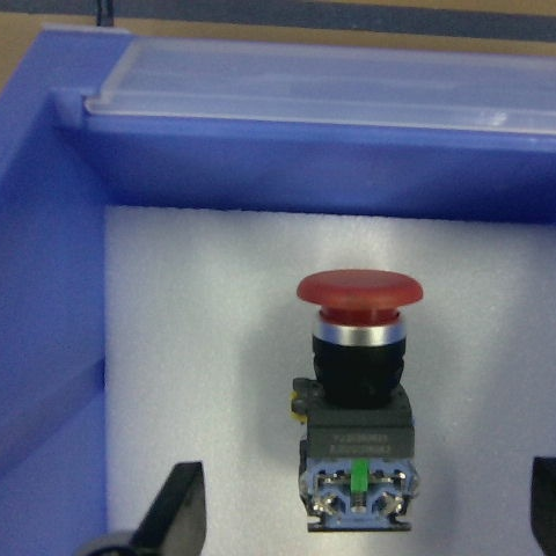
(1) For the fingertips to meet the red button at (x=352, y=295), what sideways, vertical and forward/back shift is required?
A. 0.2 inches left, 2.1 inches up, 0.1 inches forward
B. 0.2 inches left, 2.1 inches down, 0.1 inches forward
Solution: A. 0.2 inches left, 2.1 inches up, 0.1 inches forward
